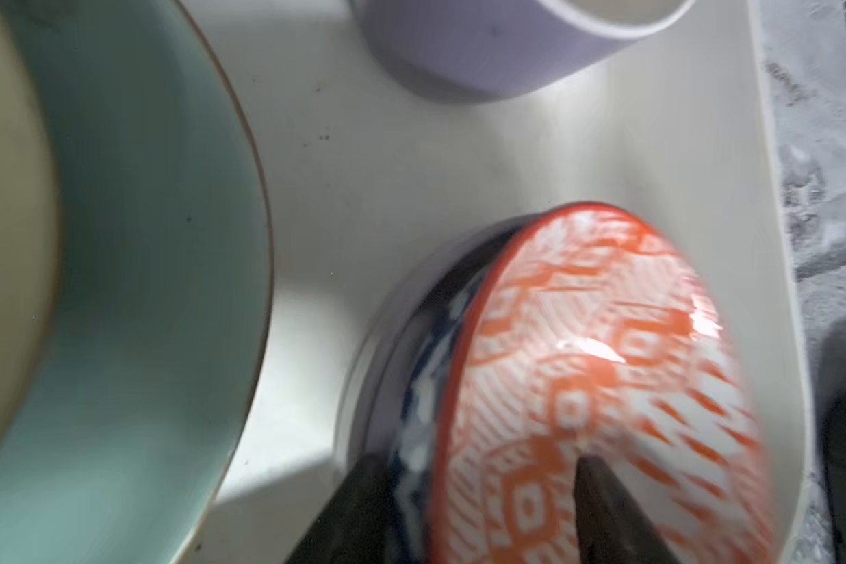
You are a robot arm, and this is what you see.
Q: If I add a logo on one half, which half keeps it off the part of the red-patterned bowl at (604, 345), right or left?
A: Left
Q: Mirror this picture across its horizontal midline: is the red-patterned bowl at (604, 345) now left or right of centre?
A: Right
